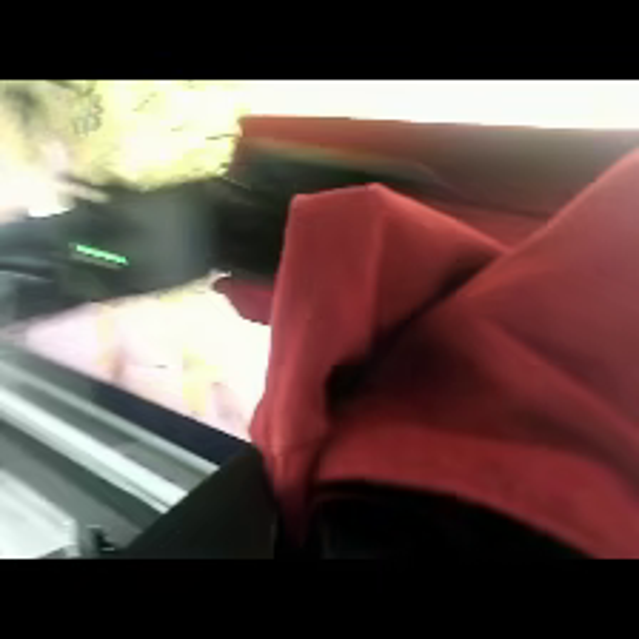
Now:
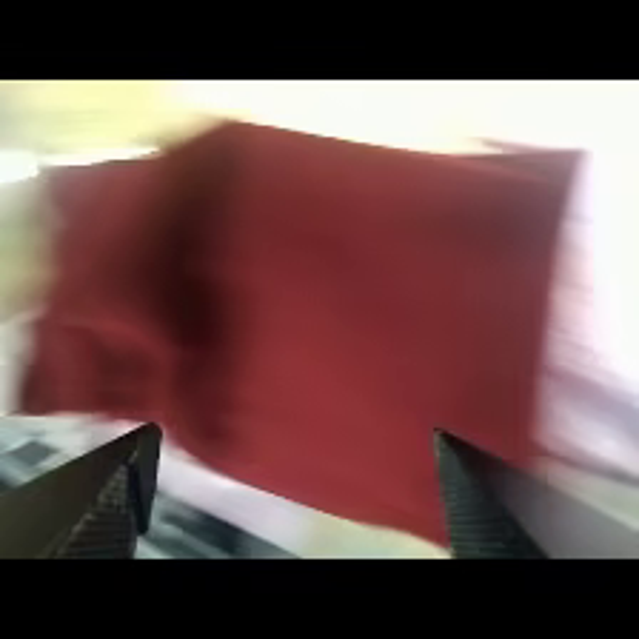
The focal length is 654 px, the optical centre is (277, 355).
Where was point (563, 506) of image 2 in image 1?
on the gripper
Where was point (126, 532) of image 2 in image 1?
on the gripper
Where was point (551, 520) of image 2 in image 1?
on the gripper
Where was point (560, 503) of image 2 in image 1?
on the gripper
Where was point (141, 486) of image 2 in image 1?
on the gripper
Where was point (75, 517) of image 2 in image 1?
on the gripper
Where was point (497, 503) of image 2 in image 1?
on the gripper
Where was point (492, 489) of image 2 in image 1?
on the gripper
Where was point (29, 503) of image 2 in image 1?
on the gripper
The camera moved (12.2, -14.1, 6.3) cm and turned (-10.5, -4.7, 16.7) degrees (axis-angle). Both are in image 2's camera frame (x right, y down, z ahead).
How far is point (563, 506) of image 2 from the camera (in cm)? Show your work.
In image 1: it moves with the camera, so can't triangulate
Depth by eye ~ 12.2 cm
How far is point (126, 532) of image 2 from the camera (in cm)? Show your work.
In image 1: it moves with the camera, so can't triangulate
Depth by eye ~ 14.3 cm
